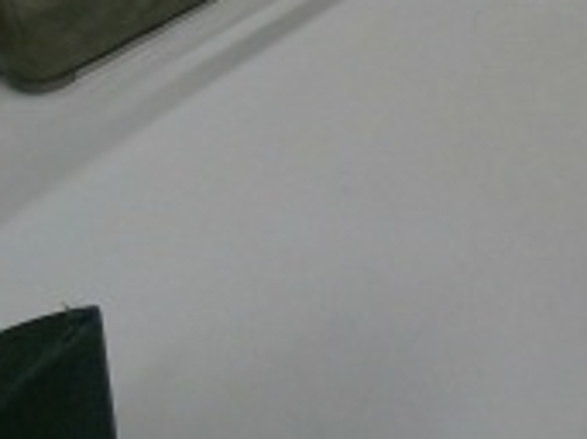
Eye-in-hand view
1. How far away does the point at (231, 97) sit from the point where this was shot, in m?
0.226
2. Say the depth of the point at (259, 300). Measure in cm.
17.0
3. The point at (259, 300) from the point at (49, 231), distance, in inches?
2.1
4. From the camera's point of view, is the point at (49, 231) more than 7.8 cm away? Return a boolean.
true
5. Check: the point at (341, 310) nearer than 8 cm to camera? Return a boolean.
false
